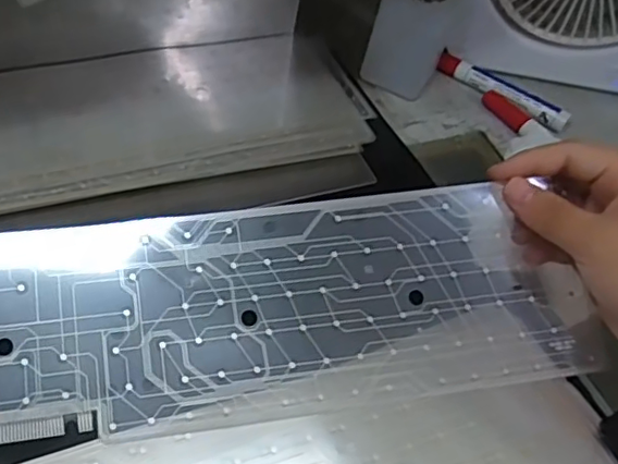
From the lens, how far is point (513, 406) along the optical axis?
34.4 cm

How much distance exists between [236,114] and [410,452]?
0.869ft

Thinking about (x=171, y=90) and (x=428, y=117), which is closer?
(x=171, y=90)

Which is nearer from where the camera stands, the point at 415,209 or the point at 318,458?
the point at 318,458

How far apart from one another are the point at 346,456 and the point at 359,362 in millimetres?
50

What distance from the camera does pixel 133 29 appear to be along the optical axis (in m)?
0.480

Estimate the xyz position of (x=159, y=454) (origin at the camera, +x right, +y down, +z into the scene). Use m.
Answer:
(-0.072, 0.107, 0.291)

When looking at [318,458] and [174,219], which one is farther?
[174,219]

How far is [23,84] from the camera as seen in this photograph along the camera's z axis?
0.458m

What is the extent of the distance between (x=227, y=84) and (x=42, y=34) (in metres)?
0.145

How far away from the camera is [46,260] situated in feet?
1.024

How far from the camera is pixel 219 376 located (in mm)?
313

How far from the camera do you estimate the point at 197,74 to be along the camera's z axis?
19.02 inches

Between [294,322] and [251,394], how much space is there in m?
0.044

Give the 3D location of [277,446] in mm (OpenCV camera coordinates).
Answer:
(-16, 105, 305)

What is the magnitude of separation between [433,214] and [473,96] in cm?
22.7

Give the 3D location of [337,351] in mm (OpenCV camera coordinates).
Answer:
(15, 63, 335)

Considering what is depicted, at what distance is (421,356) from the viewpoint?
0.346 meters

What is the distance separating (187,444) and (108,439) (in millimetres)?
38

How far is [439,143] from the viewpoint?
0.510 metres

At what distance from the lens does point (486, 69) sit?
55.5 centimetres

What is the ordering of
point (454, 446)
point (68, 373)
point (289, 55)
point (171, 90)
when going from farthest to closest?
point (289, 55), point (171, 90), point (454, 446), point (68, 373)

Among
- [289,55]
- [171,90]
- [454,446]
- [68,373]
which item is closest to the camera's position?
[68,373]
